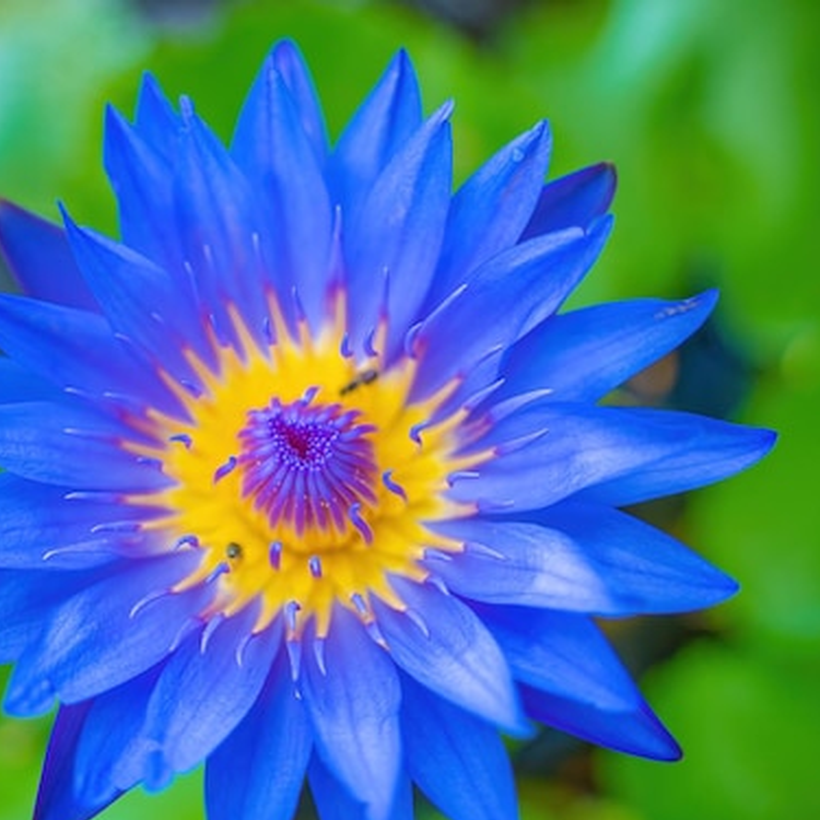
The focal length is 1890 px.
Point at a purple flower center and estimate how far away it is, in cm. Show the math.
Pixel: (307, 464)
Edges: (241, 429), (372, 497)
Size in pixels = √((372 − 241)² + (497 − 429)²) = 148 px
Actual size ≈ 1.8 cm
Depth = focal length × actual size ÷ size in pixels = 1890 × 1.8 ÷ 148 = 23.0 cm
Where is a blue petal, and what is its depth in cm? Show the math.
Pixel: (606, 455)
Edges: (453, 479), (772, 440)
Size in pixels = √((772 − 453)² + (479 − 440)²) = 321 px
Actual size ≈ 3.6 cm
Depth = focal length × actual size ÷ size in pixels = 1890 × 3.6 ÷ 321 = 21.2 cm
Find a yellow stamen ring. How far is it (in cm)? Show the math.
Pixel: (313, 543)
Edges: (130, 447), (471, 508)
Size in pixels = √((471 − 130)² + (508 − 447)²) = 346 px
Actual size ≈ 4.4 cm
Depth = focal length × actual size ÷ size in pixels = 1890 × 4.4 ÷ 346 = 24.0 cm
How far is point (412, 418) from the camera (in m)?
0.24
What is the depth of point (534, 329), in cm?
22.1
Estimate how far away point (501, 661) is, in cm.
20.5
